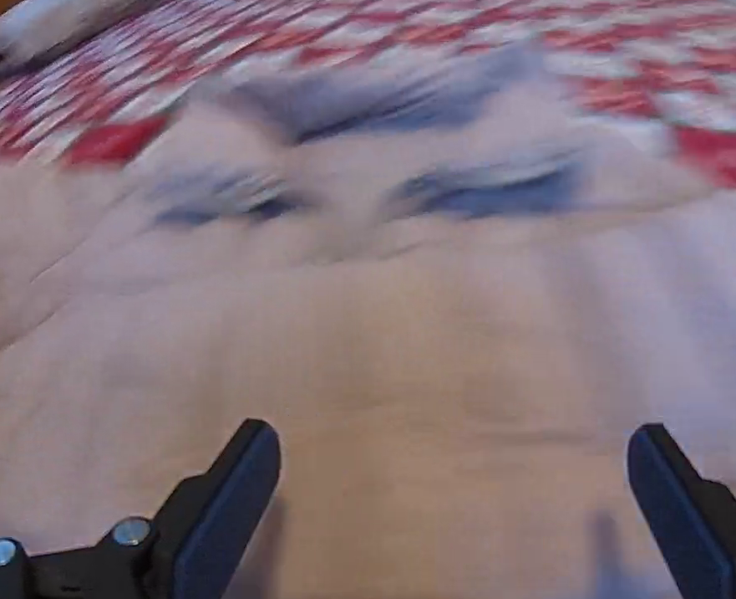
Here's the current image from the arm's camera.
the spot at 510,412 z-depth (mm) = 156
depth difference (the spot at 180,181 farther than the spot at 697,417) (mm) = 136
the spot at 687,33 depth from viewpoint (mm) = 561
the spot at 119,83 / the spot at 688,392 distance (mm) = 745
